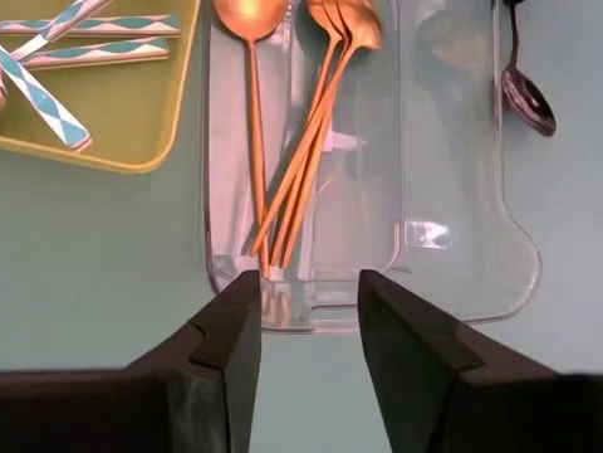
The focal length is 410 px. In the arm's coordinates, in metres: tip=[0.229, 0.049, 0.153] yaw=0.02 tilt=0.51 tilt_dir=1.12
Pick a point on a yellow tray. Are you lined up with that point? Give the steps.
Yellow tray: pixel (122, 98)
Where the gripper would land: (225, 276)
Offset right in the picture ~ -0.065 m
Offset up in the picture ~ 0.107 m
Picture right, in the arm's axes = (cos(yaw), sin(yaw)) = (cos(0.02), sin(0.02)) = (1.000, 0.020)
Picture up, in the arm's axes = (-sin(yaw), cos(yaw)) = (-0.020, 1.000)
Move = offset right * picture right + offset up * picture up = -0.065 * (1.000, 0.020) + 0.107 * (-0.020, 1.000) = (-0.067, 0.106) m
Target = tip + move = (0.229, 0.049) + (-0.067, 0.106) = (0.162, 0.155) m
Distance to move = sqrt((-0.067)**2 + 0.106**2) = 0.125 m
Lined up (within 0.02 m)? 0.125 >= 0.02, so no
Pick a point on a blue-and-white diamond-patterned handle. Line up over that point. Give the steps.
Blue-and-white diamond-patterned handle: pixel (65, 126)
Where the gripper would land: (225, 276)
Offset right in the picture ~ -0.086 m
Offset up in the picture ~ 0.074 m
Picture right, in the arm's axes = (cos(yaw), sin(yaw)) = (cos(0.02), sin(0.02)) = (1.000, 0.020)
Picture up, in the arm's axes = (-sin(yaw), cos(yaw)) = (-0.020, 1.000)
Move = offset right * picture right + offset up * picture up = -0.086 * (1.000, 0.020) + 0.074 * (-0.020, 1.000) = (-0.087, 0.072) m
Target = tip + move = (0.229, 0.049) + (-0.087, 0.072) = (0.142, 0.121) m
Distance to move = sqrt((-0.087)**2 + 0.072**2) = 0.113 m
Lined up to begin with (within 0.02 m)? 0.113 >= 0.02, so no
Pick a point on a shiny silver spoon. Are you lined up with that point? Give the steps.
Shiny silver spoon: pixel (524, 96)
Where the gripper would land: (225, 276)
Offset right in the picture ~ 0.243 m
Offset up in the picture ~ 0.143 m
Picture right, in the arm's axes = (cos(yaw), sin(yaw)) = (cos(0.02), sin(0.02)) = (1.000, 0.020)
Picture up, in the arm's axes = (-sin(yaw), cos(yaw)) = (-0.020, 1.000)
Move = offset right * picture right + offset up * picture up = 0.243 * (1.000, 0.020) + 0.143 * (-0.020, 1.000) = (0.240, 0.148) m
Target = tip + move = (0.229, 0.049) + (0.240, 0.148) = (0.469, 0.197) m
Distance to move = sqrt(0.240**2 + 0.148**2) = 0.282 m
Lined up (within 0.02 m)? 0.282 >= 0.02, so no
